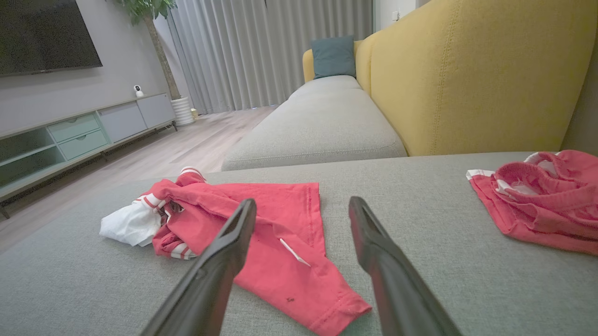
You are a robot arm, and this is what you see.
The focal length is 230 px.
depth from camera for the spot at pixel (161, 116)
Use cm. 280.8 cm
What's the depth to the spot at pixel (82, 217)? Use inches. 16.9 in
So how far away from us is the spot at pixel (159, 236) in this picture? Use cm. 27.7 cm
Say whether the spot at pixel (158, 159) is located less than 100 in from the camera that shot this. yep
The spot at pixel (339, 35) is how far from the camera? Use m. 3.214 m
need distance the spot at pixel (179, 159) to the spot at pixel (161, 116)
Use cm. 127.9 cm
